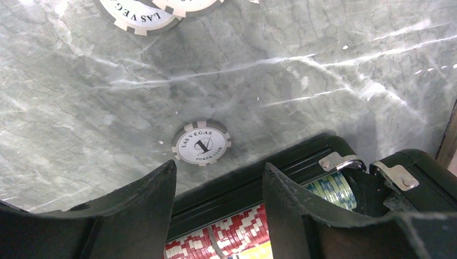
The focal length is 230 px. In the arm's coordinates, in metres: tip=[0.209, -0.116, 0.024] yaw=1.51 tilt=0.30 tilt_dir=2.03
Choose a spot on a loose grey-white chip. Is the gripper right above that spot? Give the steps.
Loose grey-white chip: at (202, 143)
Going straight down, the gripper lands at: (213, 141)
Offset right in the image: about -0.008 m
Offset up in the image: about 0.000 m
Image right, in the arm's axes = (cos(yaw), sin(yaw)) = (cos(1.51), sin(1.51)) = (0.061, 0.998)
Image up, in the arm's axes = (-sin(yaw), cos(yaw)) = (-0.998, 0.061)
Move = offset right * image right + offset up * image up = -0.008 * (0.061, 0.998) + 0.000 * (-0.998, 0.061) = (0.000, -0.008) m
Goal = tip + move = (0.209, -0.116) + (0.000, -0.008) = (0.209, -0.124) m
Distance to move = sqrt(0.000^2 + (-0.008)^2) = 0.008 m
Lined up (within 0.02 m)? 0.008 < 0.02, so yes
